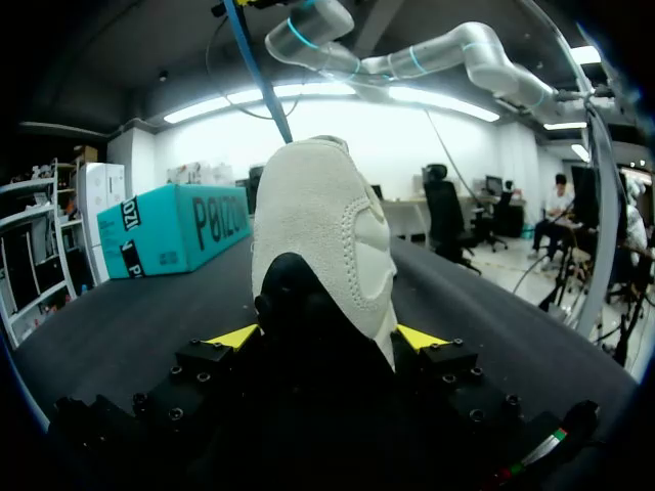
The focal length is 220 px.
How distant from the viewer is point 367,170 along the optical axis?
3.075 m

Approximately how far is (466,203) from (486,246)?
0.770 meters

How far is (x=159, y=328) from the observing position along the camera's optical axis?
152 millimetres

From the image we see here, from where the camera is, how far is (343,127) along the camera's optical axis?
290.8 cm

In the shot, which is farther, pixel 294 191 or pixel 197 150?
pixel 197 150

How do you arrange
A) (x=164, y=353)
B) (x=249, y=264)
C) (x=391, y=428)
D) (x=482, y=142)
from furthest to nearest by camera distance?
(x=482, y=142)
(x=249, y=264)
(x=164, y=353)
(x=391, y=428)

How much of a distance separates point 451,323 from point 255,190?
109.10 inches

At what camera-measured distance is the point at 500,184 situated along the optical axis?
322.4 cm

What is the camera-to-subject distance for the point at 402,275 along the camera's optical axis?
241mm

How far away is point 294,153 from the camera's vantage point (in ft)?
0.282

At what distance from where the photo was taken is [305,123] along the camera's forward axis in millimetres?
2844

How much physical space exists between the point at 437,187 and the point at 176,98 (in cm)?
363.6

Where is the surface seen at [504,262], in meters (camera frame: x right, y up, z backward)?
(2.216, -0.145, -2.063)

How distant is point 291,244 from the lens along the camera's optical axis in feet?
0.232

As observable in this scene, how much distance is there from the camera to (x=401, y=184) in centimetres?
316.7

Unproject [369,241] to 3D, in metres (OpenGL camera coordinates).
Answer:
(0.019, 0.004, -0.096)

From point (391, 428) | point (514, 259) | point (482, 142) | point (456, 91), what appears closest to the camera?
point (391, 428)

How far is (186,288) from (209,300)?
72 mm

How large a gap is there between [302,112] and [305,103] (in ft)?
0.522

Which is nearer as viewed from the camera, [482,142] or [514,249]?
[514,249]

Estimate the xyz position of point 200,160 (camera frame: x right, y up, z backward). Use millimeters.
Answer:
(-2041, 1449, -2794)

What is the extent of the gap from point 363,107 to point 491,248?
9.624ft

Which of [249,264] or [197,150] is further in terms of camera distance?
[197,150]
